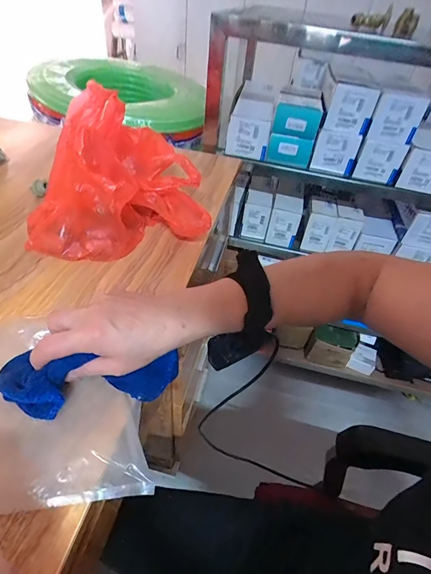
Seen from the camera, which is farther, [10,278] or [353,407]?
[353,407]

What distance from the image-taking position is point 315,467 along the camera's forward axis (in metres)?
0.978

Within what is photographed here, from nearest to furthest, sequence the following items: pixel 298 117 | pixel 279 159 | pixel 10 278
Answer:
pixel 10 278
pixel 298 117
pixel 279 159

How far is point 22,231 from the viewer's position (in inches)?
17.86

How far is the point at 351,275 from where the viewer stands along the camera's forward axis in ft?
1.028

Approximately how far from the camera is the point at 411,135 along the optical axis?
64.5cm

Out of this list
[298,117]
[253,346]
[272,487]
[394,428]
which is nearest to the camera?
[253,346]

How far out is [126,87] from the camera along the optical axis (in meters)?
1.098

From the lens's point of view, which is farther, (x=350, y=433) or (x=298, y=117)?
(x=298, y=117)

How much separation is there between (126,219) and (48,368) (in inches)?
8.85

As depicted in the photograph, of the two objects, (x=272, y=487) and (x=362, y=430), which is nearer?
(x=362, y=430)

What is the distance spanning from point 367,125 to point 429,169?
152 mm

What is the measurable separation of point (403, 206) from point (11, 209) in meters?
0.776

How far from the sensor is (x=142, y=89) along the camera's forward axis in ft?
3.632

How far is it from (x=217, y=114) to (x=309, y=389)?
92.2cm

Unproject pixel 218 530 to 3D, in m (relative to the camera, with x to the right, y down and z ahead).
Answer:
(0.005, 0.328, 0.444)

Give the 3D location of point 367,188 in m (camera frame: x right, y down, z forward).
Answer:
(0.332, -0.216, 0.719)

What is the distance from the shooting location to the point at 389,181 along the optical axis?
2.292ft

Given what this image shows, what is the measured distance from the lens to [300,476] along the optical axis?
953 mm

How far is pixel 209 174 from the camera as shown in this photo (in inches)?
25.60

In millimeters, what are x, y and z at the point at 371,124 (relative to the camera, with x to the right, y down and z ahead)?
(311, -324, 654)

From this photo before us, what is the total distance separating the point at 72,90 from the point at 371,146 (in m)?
0.767

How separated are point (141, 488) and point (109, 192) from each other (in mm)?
279
